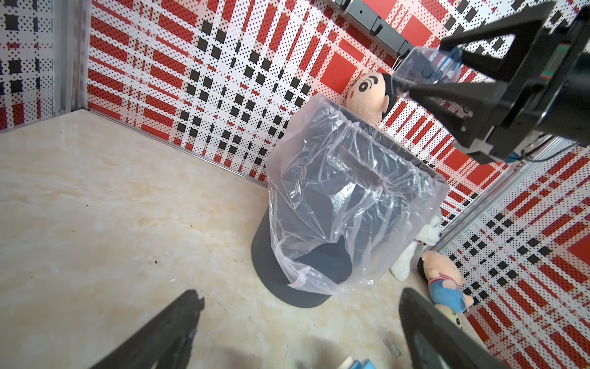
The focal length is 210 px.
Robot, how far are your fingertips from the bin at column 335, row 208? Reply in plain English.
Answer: The bin sits 155 mm from the gripper's fingertips.
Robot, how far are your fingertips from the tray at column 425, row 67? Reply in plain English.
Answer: The tray sits 245 mm from the gripper's fingertips.
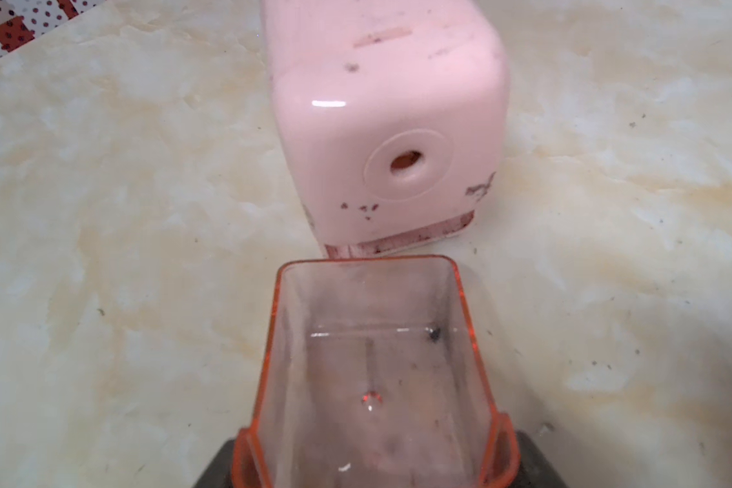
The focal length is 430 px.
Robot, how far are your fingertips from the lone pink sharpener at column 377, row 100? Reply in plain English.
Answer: The lone pink sharpener at column 377, row 100 sits 76 mm from the gripper's fingertips.
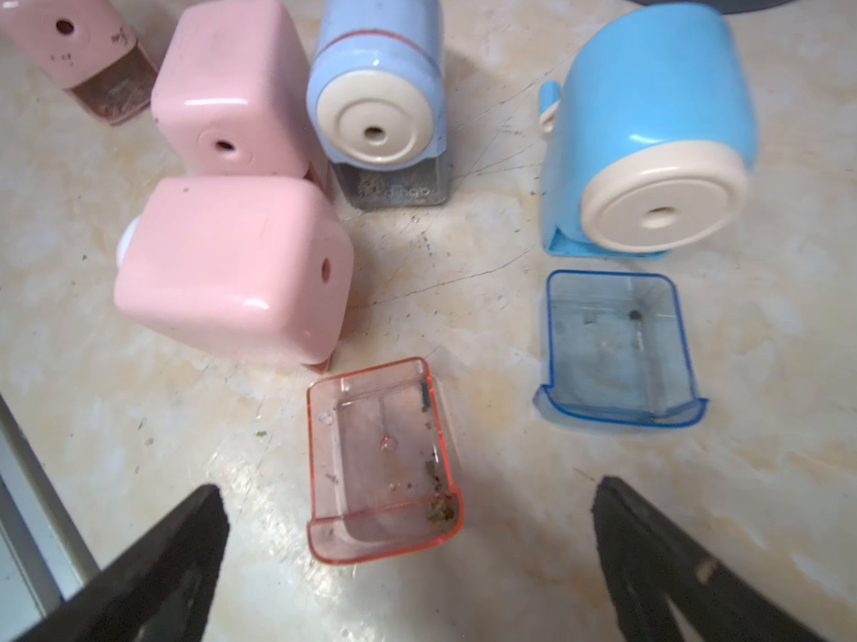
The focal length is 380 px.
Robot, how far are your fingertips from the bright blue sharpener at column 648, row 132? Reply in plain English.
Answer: The bright blue sharpener at column 648, row 132 sits 128 mm from the gripper's fingertips.
